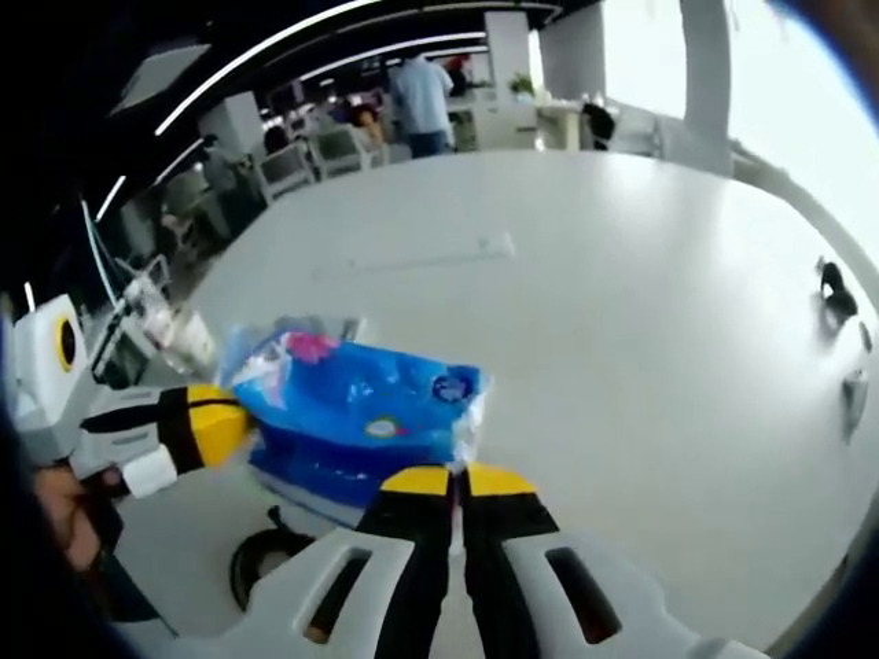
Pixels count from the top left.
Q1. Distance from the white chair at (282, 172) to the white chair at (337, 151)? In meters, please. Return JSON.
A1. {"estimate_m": 0.53}

